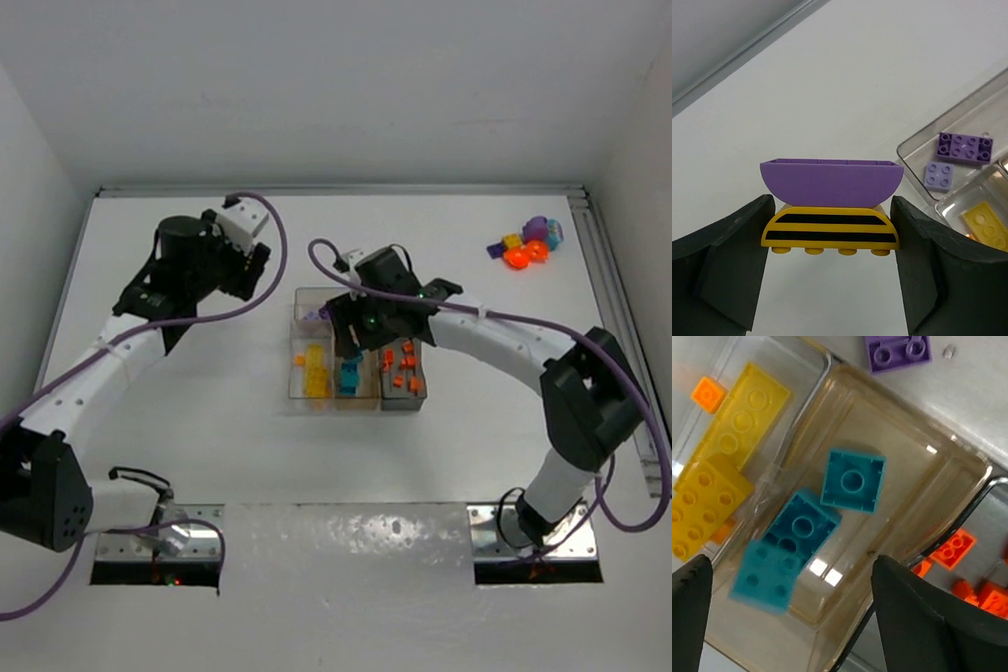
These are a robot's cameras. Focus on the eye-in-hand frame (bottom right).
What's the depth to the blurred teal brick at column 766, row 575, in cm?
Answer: 23.1 cm.
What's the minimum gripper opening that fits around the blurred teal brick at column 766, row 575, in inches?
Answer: 1.4 in.
